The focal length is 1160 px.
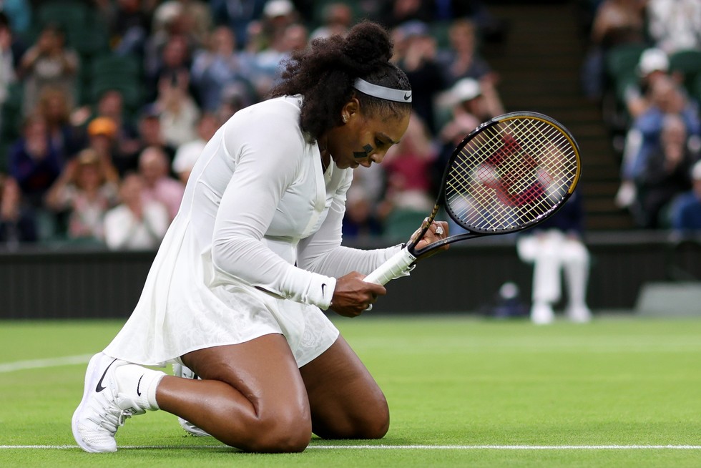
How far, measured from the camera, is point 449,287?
12969mm

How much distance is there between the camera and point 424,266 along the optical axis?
1285 cm

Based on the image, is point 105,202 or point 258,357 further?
point 105,202

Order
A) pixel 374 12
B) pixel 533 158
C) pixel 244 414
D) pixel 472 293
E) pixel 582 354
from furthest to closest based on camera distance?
pixel 374 12 > pixel 472 293 > pixel 582 354 > pixel 533 158 > pixel 244 414

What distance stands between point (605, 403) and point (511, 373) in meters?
1.65

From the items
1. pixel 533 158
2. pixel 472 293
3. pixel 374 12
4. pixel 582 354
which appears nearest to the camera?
pixel 533 158

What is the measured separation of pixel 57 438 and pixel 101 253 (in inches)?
333

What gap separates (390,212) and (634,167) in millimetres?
3018

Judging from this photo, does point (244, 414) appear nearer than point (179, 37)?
Yes

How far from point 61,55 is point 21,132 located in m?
1.10

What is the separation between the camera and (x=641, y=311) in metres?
12.7

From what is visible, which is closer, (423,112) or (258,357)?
(258,357)

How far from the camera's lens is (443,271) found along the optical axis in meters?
13.0

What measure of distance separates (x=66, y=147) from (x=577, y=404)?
947 cm

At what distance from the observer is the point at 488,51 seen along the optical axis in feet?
56.1

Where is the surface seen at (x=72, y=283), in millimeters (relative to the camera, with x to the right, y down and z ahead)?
(-3176, 560, 13258)

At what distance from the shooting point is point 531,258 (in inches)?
493

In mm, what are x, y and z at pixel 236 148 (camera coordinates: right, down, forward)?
(-418, -313, 4246)

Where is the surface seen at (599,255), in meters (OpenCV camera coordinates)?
(2.78, 0.24, 12.94)

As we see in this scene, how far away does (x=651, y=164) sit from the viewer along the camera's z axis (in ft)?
43.9

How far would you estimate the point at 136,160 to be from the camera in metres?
13.6

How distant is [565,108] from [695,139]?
8.53 feet

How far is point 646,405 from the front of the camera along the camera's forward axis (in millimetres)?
5680
